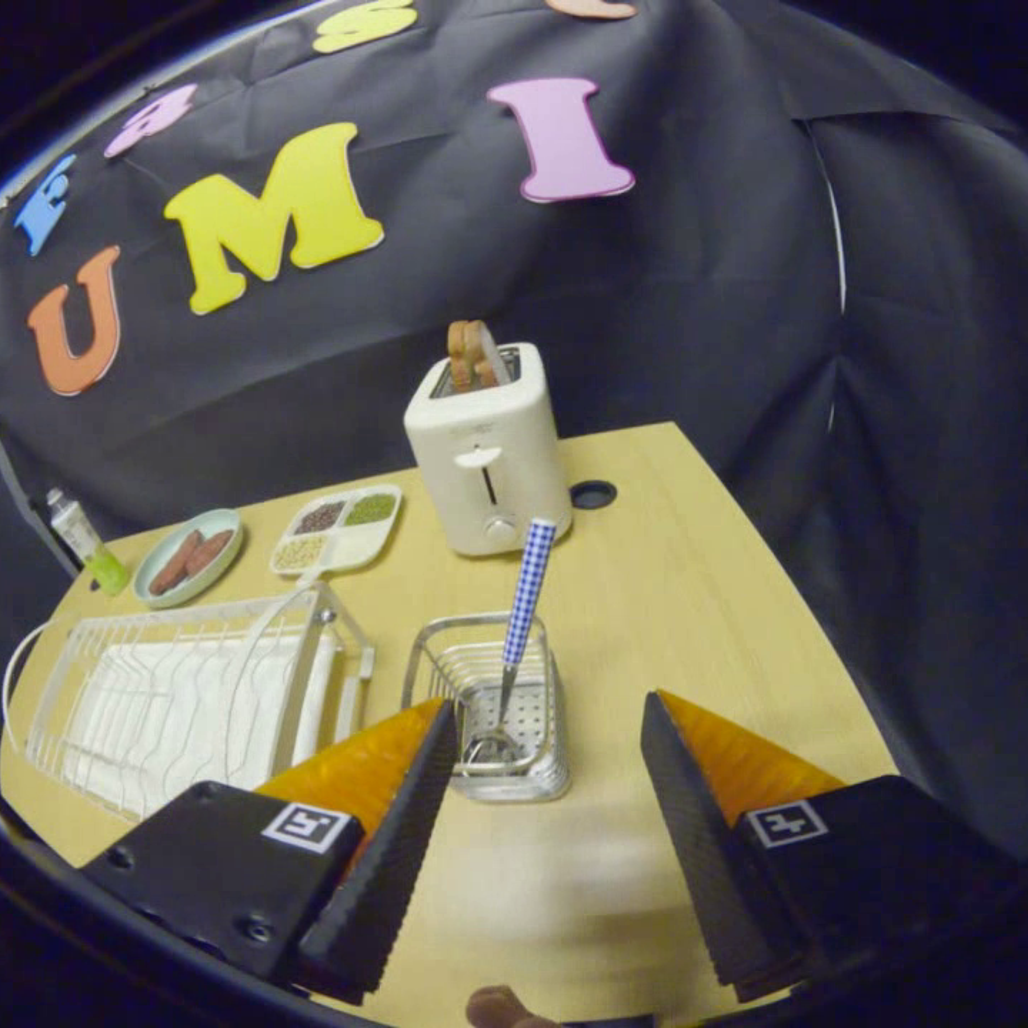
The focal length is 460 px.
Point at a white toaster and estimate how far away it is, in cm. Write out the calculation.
Pixel: (484, 430)
Edge pixels: (418, 465), (555, 437)
Size in the image = sqrt((555 - 418)**2 + (465 - 437)**2) = 140 px
Real size ~ 11.4 cm
Depth = focal length * real size / size in the image = 460 * 11.4 / 140 = 37.5 cm
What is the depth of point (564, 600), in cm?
36.7
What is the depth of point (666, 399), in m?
0.677
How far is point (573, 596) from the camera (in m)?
0.369
